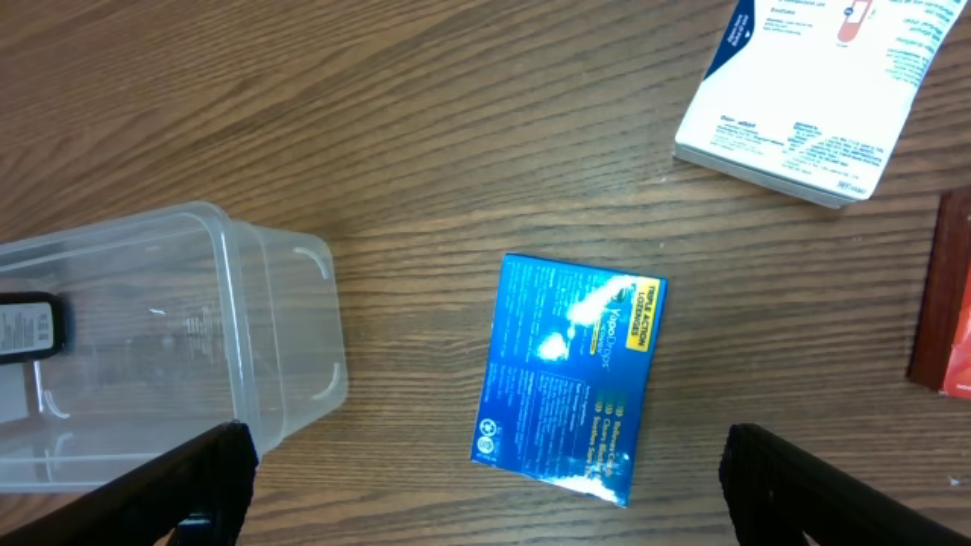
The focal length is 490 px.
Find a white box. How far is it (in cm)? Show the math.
Position in the image: (807, 91)
Edge pixels: (726, 33), (905, 118)
Size in pixels = √((905 - 726)² + (118 - 33)²) = 198 px
Real size ≈ 7.7 cm
Depth = focal length · real size / size in pixels = 490 · 7.7 / 198 = 19.1 cm
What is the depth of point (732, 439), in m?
0.09
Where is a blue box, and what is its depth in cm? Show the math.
Position in the image: (578, 313)
Edge pixels: (549, 482), (585, 267)
Size in pixels = √((585 - 549)² + (482 - 267)²) = 218 px
Real size ≈ 11.0 cm
Depth = focal length · real size / size in pixels = 490 · 11.0 / 218 = 24.7 cm
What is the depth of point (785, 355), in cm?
23.9
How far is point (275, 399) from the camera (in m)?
0.24
